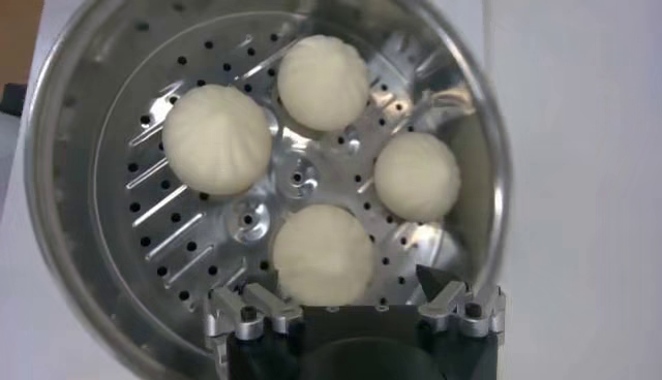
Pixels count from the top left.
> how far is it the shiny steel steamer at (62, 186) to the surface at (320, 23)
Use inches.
About 8.8 inches, straight-line.
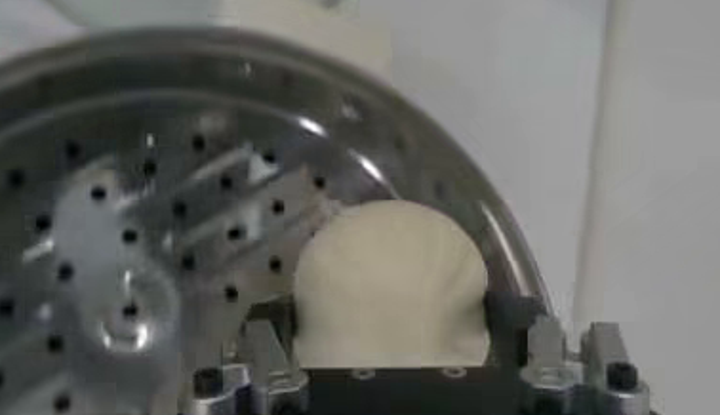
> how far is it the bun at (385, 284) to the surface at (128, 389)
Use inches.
About 4.9 inches, straight-line.
